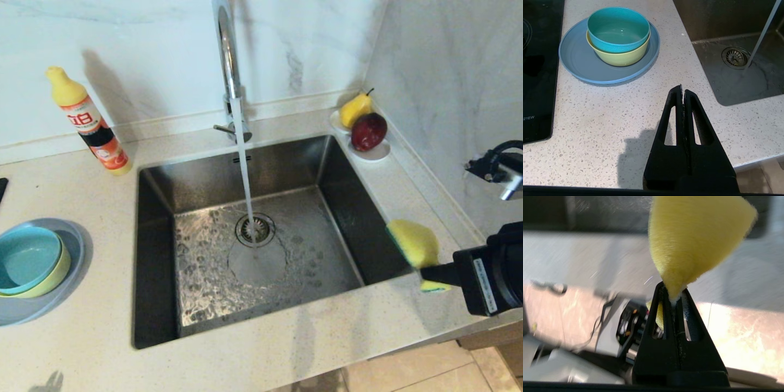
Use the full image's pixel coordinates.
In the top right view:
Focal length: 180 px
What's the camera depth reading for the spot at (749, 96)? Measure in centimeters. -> Approx. 59.5 centimeters
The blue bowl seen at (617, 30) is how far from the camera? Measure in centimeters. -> Approx. 38.6 centimeters
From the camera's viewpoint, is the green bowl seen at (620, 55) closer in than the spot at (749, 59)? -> Yes
